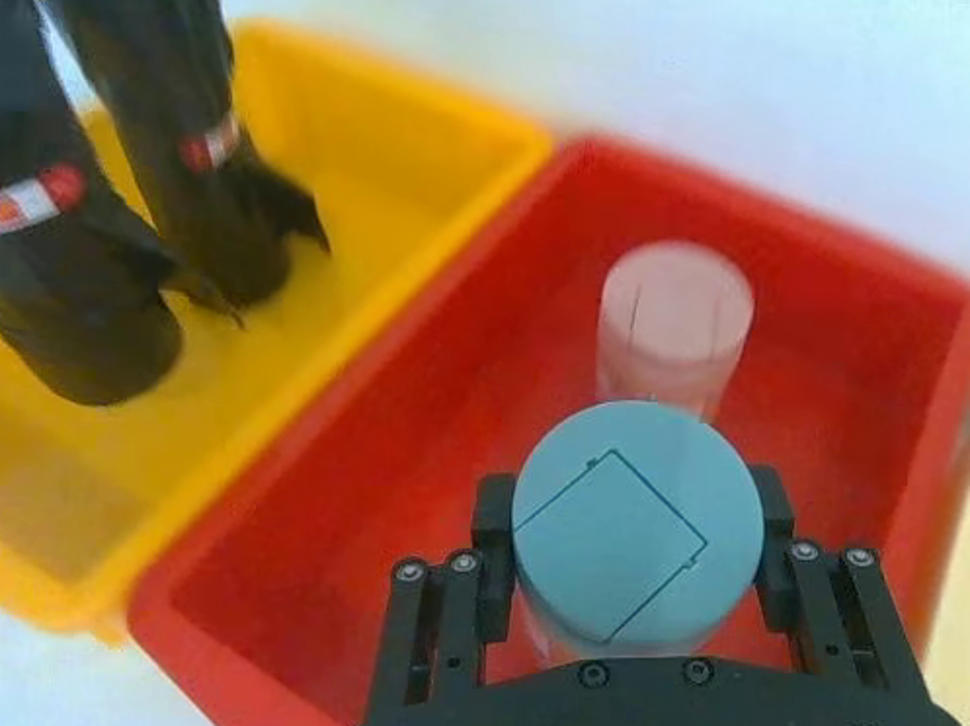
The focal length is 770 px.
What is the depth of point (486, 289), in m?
0.292
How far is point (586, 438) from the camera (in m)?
0.149
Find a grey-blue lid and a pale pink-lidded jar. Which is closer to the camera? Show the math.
Grey-blue lid: pixel (635, 525), depth ≈ 14.0 cm
Pale pink-lidded jar: pixel (676, 321), depth ≈ 24.9 cm
Comparison: 14.0 < 24.9
Closer: grey-blue lid
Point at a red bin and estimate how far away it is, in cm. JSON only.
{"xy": [867, 387], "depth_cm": 33.0}
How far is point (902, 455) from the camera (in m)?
0.258
